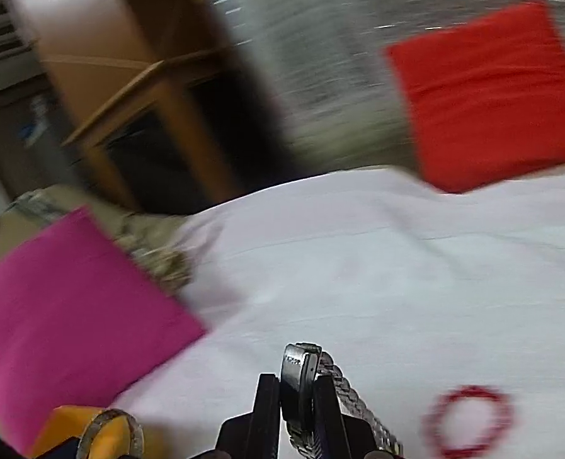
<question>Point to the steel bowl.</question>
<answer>Not visible.</answer>
<question>Is there a metal watch in view? Answer yes or no.</question>
<answer>Yes.</answer>
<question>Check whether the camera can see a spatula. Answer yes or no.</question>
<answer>No.</answer>
